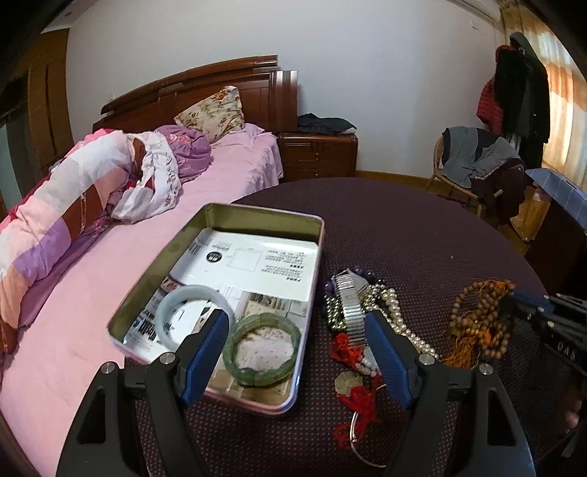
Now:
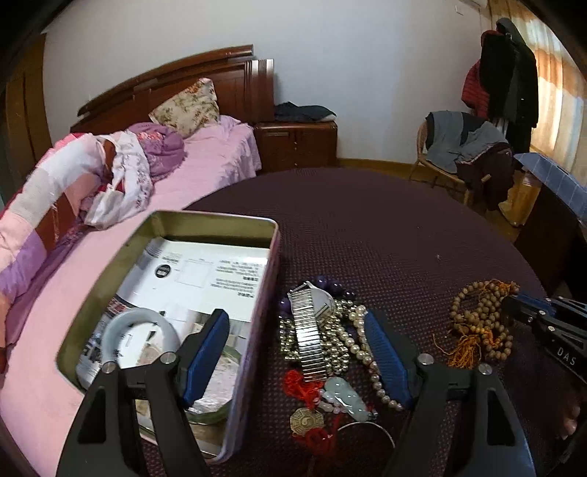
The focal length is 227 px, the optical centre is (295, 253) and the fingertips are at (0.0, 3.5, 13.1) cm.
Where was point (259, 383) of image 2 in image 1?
[308, 351]
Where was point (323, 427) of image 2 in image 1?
[363, 387]
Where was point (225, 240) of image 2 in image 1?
[272, 233]
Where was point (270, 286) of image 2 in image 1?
[319, 270]
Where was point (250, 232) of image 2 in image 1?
[296, 227]
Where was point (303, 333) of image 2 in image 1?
[347, 306]
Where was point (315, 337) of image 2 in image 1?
[357, 309]
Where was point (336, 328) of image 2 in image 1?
[372, 305]
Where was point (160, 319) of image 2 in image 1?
[216, 296]
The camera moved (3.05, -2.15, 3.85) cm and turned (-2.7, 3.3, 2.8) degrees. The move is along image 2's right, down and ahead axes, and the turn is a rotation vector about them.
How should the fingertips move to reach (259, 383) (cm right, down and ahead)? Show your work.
Same point in image 1: (308, 351)
Lens distortion: too large to triangulate
Depth by eye ≈ 14.7 cm
Right of the camera ≈ -2.7 cm
Down from the camera ≈ 9.7 cm
Offset = (right, down, depth) − fingertips = (-2.7, 9.7, 14.7) − (0.0, 3.5, 13.1) = (-2.7, 6.2, 1.6) cm
Would the fingertips close on that exact spot? no
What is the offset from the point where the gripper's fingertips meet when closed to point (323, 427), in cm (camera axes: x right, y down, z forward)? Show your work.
Same point in image 1: (363, 387)
Lens distortion: too large to triangulate
Depth by eye ≈ 12.1 cm
Right of the camera ≈ 2.0 cm
Down from the camera ≈ 12.1 cm
Offset = (right, down, depth) − fingertips = (2.0, 12.1, 12.1) − (0.0, 3.5, 13.1) = (2.0, 8.6, -1.0) cm
Would the fingertips close on that exact spot? no
